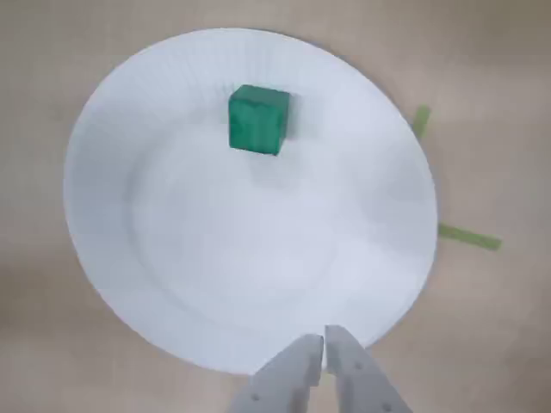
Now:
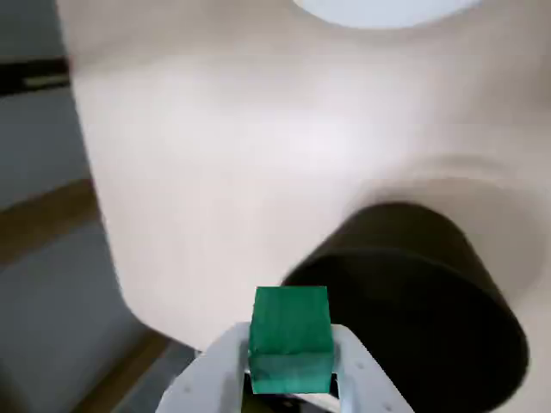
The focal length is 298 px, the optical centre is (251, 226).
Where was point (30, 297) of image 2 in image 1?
out of view
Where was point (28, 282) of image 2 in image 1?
out of view
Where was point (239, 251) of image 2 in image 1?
out of view
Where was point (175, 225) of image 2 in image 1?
out of view
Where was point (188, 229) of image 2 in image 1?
out of view
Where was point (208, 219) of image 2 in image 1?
out of view
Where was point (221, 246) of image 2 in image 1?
out of view
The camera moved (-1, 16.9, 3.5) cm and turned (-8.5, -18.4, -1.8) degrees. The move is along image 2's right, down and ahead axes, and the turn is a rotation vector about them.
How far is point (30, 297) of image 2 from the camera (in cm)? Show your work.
Match in image 1: out of view, so can't triangulate
Estimated depth: about 62.2 cm
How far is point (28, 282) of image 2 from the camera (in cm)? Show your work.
Match in image 1: out of view, so can't triangulate
Estimated depth: about 61.4 cm
